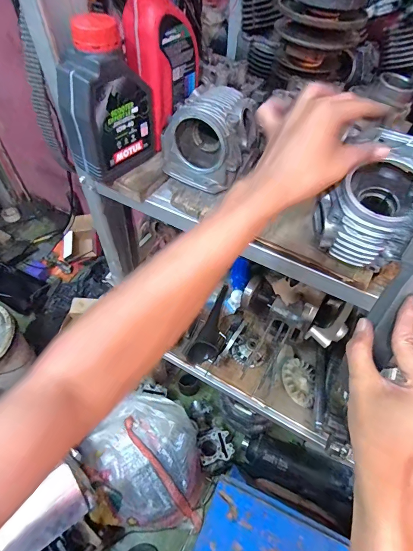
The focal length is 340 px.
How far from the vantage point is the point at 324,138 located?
1.025ft

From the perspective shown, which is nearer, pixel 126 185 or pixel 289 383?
pixel 126 185

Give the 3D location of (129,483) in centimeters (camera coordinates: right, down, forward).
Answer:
(-23.9, 64.5, 104.4)

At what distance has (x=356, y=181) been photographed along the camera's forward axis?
392 millimetres

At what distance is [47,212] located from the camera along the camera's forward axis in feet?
6.631

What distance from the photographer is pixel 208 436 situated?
1.213 meters

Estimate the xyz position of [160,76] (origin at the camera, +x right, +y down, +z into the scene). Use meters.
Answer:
(-0.064, -0.277, 0.466)

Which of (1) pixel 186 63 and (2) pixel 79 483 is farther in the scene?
(2) pixel 79 483

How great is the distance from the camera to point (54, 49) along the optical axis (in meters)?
0.403

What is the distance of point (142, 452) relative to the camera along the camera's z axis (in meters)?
1.089

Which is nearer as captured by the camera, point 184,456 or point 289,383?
point 289,383

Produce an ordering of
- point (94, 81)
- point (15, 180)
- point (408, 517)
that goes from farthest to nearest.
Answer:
point (15, 180)
point (94, 81)
point (408, 517)

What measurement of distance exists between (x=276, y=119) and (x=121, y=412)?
3.493 feet

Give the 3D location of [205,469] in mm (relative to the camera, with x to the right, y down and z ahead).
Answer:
(-2, 673, 1164)

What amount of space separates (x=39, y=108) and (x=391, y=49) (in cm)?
59.9

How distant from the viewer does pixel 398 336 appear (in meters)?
0.281

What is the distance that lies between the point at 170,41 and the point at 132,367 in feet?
1.388

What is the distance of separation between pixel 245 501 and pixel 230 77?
34.64 inches

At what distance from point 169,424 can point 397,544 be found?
0.960 metres

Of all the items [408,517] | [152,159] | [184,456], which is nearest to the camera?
[408,517]

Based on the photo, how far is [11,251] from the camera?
1.735m

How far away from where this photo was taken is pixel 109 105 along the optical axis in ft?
1.407

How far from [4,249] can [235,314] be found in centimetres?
144.6
